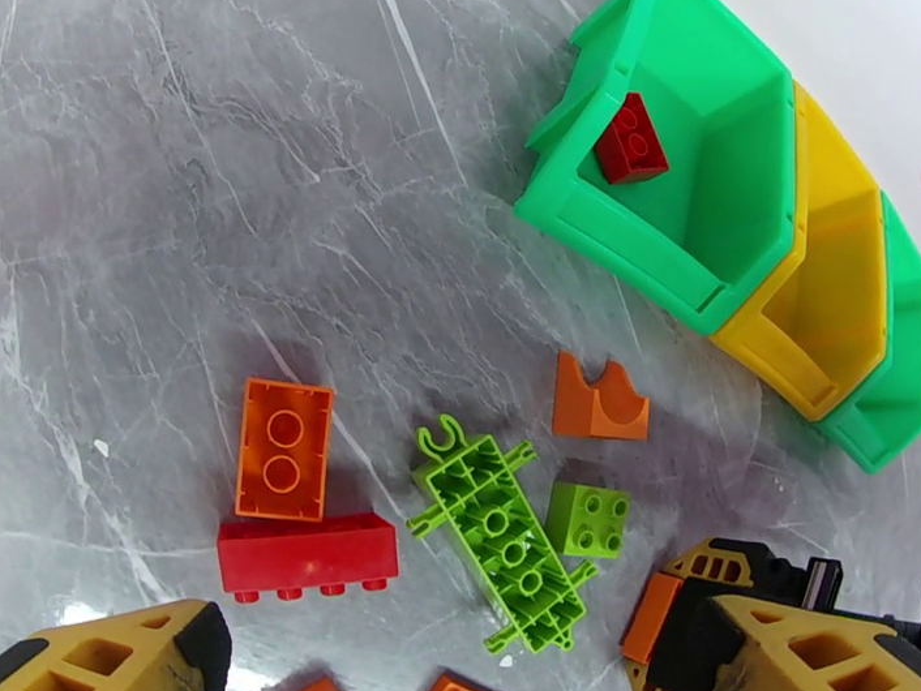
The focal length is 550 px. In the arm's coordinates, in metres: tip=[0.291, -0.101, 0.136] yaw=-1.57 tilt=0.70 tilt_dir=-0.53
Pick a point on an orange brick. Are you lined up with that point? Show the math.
Orange brick: at (281, 481)
Spot straight below the gripper: (355, 535)
Gap right in the picture ≈ -0.024 m
Gap up in the picture ≈ 0.018 m
Picture right, in the arm's axes = (cos(yaw), sin(yaw)) = (cos(-1.57), sin(-1.57)) = (0.001, -1.000)
Picture up, in the arm's axes = (-sin(yaw), cos(yaw)) = (1.000, 0.001)
Move = gap right × picture right + gap up × picture up = -0.024 × (0.001, -1.000) + 0.018 × (1.000, 0.001) = (0.018, 0.024) m
New position = tip + move = (0.291, -0.101) + (0.018, 0.024) = (0.309, -0.077) m
Length of the move = √(0.018² + 0.024²) = 0.030 m
Lined up (within 0.02 m)? 0.030 ≥ 0.02, so no
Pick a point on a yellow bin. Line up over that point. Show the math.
Yellow bin: at (810, 330)
Spot straight below the gripper: (355, 535)
Gap right in the picture ≈ 0.303 m
Gap up in the picture ≈ 0.098 m
Picture right, in the arm's axes = (cos(yaw), sin(yaw)) = (cos(-1.57), sin(-1.57)) = (0.001, -1.000)
Picture up, in the arm's axes = (-sin(yaw), cos(yaw)) = (1.000, 0.001)
Move = gap right × picture right + gap up × picture up = 0.303 × (0.001, -1.000) + 0.098 × (1.000, 0.001) = (0.098, -0.303) m
New position = tip + move = (0.291, -0.101) + (0.098, -0.303) = (0.389, -0.404) m
Length of the move = √(0.098² + (-0.303)²) = 0.318 m
Already lined up (within 0.02 m)? 0.318 ≥ 0.02, so no
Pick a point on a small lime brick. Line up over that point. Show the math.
Small lime brick: at (585, 514)
Spot straight below the gripper: (355, 535)
Gap right in the picture ≈ 0.104 m
Gap up in the picture ≈ -0.001 m
Picture right, in the arm's axes = (cos(yaw), sin(yaw)) = (cos(-1.57), sin(-1.57)) = (0.001, -1.000)
Picture up, in the arm's axes = (-sin(yaw), cos(yaw)) = (1.000, 0.001)
Move = gap right × picture right + gap up × picture up = 0.104 × (0.001, -1.000) + (-0.001) × (1.000, 0.001) = (-0.001, -0.104) m
New position = tip + move = (0.291, -0.101) + (-0.001, -0.104) = (0.290, -0.205) m
Length of the move = √((-0.001)² + (-0.104)²) = 0.104 m
Already lined up (within 0.02 m)? 0.104 ≥ 0.02, so no
